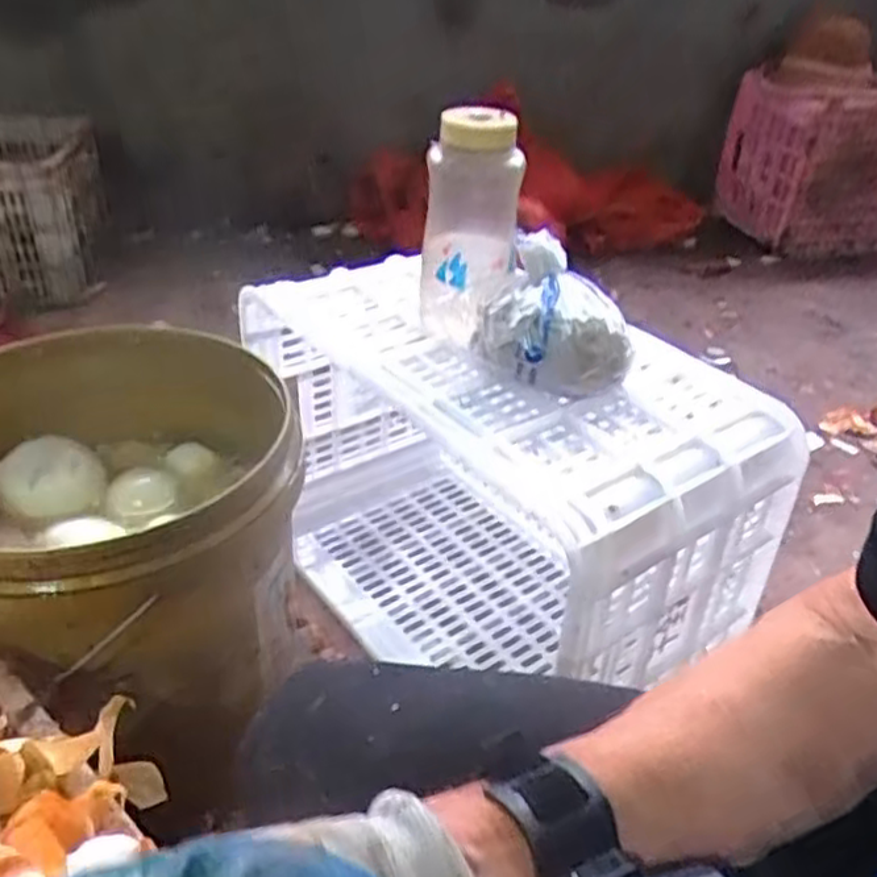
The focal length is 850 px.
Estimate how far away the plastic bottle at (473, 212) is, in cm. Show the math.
Opposite edges: (480, 106), (465, 347)
Physical size: about 21.7 cm
Size in the image = sqrt((480 - 465)^2 + (347 - 106)^2) = 241 px
Distance from the camera = focal length * physical size / size in the image = 850 * 21.7 / 241 = 76.5 cm
